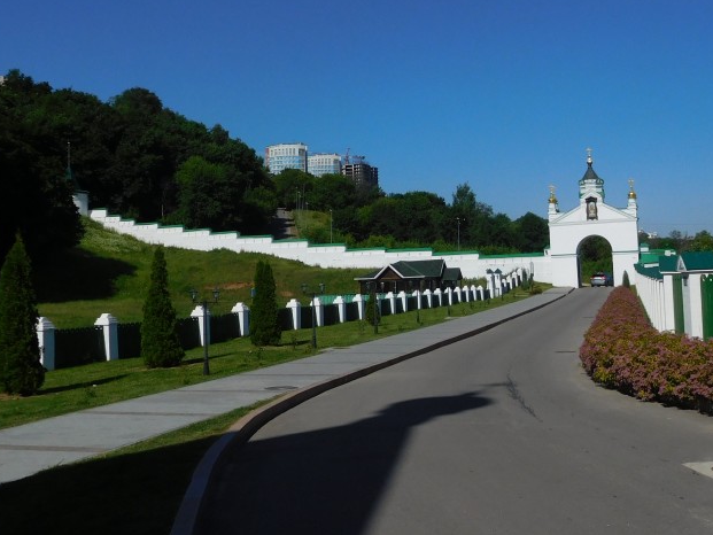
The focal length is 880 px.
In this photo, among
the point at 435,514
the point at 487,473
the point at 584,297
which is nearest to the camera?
the point at 435,514

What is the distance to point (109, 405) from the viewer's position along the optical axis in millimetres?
15510

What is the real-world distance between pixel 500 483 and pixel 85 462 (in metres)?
4.60

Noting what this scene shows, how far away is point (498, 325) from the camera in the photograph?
126 ft

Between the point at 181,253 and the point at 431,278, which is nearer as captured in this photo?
the point at 431,278

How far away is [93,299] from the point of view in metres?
60.1

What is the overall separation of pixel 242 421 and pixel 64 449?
2395 mm

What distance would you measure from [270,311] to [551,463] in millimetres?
19865

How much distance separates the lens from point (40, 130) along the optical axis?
7308 centimetres

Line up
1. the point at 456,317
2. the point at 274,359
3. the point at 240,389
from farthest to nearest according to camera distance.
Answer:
the point at 456,317 → the point at 274,359 → the point at 240,389

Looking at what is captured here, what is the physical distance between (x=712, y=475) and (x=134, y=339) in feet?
73.9

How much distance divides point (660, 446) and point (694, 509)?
3103 mm

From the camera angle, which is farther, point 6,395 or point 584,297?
point 584,297

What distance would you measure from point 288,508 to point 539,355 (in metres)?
16.5

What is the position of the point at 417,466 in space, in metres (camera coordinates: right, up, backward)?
(0.67, -2.16, -9.67)

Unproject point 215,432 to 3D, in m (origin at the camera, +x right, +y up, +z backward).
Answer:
(-1.83, -2.15, -11.86)

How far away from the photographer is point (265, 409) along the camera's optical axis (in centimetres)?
1395

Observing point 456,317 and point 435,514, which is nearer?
point 435,514

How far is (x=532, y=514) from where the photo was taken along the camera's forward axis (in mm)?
7357

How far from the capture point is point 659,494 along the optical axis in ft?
25.8

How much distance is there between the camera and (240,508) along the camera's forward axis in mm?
8249

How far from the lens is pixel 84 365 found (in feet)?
83.4

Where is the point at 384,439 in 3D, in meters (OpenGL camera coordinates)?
(0.37, -2.22, -11.58)
